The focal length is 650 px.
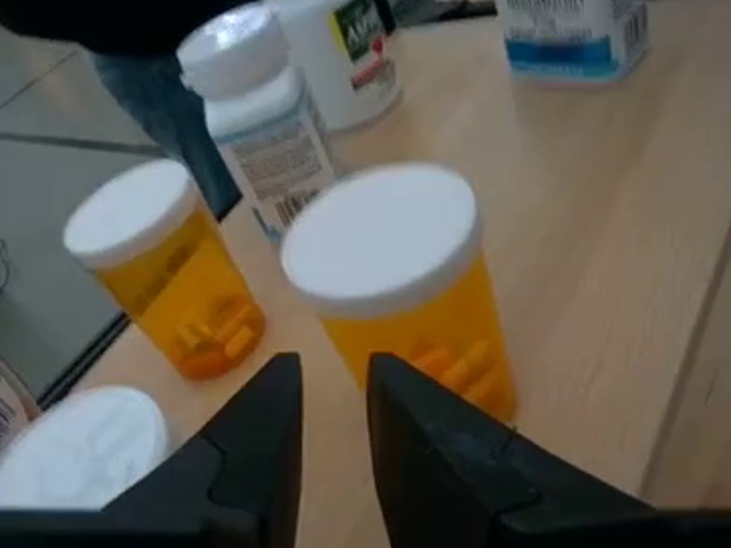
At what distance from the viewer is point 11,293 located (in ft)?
7.670

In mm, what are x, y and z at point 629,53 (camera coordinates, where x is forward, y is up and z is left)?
(267, 86, -101)

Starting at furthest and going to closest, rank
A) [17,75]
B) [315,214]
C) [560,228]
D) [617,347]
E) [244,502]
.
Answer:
[17,75]
[560,228]
[617,347]
[315,214]
[244,502]

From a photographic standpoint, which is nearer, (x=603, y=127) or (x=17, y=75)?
(x=603, y=127)

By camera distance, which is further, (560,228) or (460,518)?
(560,228)

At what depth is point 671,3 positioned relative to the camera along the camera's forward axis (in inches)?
11.86

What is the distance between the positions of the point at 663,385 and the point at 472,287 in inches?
2.46

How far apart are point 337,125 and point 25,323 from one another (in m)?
2.190

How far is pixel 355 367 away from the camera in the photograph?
15.5 centimetres

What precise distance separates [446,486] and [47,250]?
2.758 meters

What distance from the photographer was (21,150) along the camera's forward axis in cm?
346.8

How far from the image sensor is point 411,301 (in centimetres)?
13.7

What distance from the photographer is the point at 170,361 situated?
221 mm

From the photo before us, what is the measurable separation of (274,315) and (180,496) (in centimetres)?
18.6

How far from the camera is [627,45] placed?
10.39 inches

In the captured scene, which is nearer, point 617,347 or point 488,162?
point 617,347

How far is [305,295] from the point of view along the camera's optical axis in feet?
0.473

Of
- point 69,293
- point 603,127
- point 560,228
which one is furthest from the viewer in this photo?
point 69,293

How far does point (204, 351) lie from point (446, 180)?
106 millimetres

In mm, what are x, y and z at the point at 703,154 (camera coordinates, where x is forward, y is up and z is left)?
(224, 39, -108)

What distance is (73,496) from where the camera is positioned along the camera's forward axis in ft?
0.341

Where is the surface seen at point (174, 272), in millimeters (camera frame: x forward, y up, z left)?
(197, 0, 59)

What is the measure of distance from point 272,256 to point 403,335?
13.8 cm
